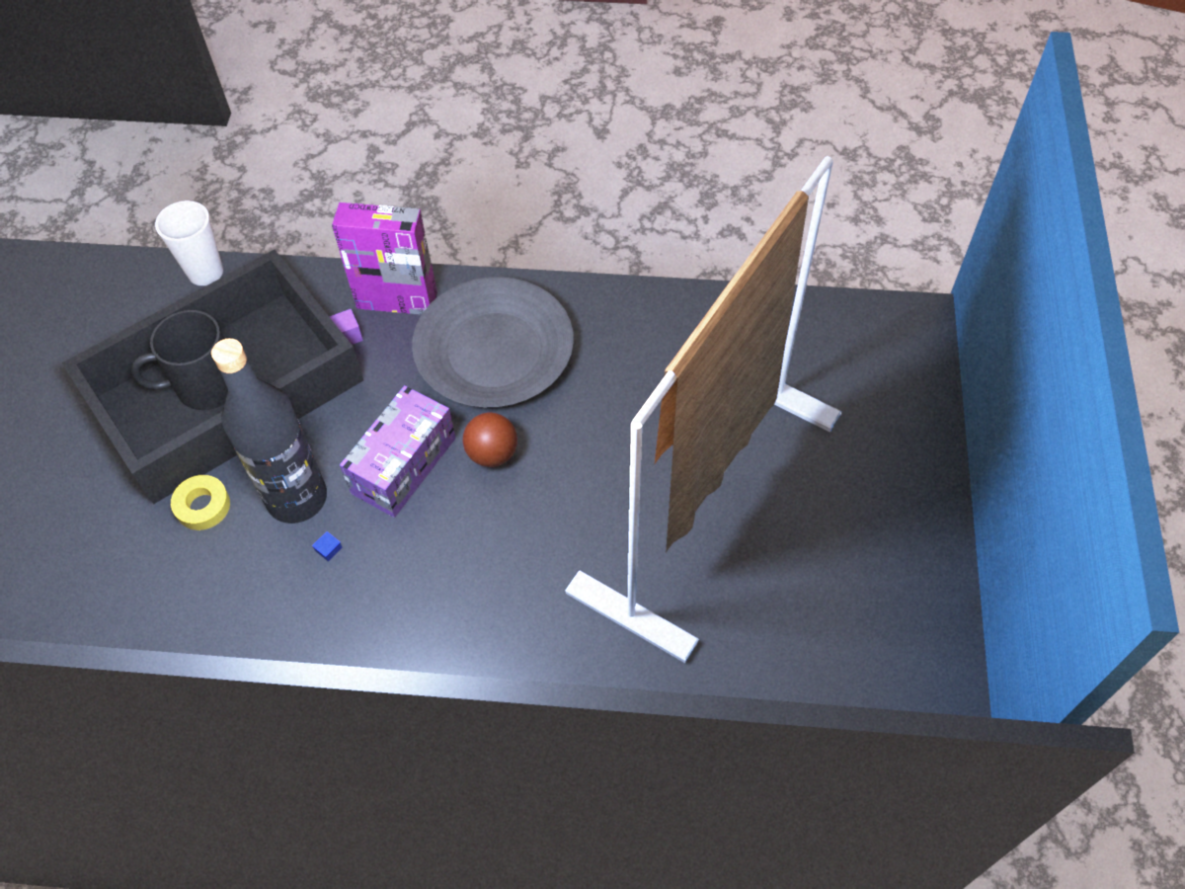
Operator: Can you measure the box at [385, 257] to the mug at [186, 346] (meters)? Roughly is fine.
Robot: 0.3 m
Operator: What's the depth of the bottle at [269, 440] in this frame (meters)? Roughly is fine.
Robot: 1.3 m
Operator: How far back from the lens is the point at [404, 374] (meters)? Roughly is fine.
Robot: 1.5 m
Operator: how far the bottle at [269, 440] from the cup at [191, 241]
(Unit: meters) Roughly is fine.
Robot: 0.4 m
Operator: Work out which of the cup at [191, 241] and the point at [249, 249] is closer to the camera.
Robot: The cup at [191, 241]
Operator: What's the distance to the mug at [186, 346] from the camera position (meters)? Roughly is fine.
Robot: 1.5 m
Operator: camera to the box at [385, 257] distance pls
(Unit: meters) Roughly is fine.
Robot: 1.5 m
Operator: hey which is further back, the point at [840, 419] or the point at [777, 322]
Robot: The point at [840, 419]
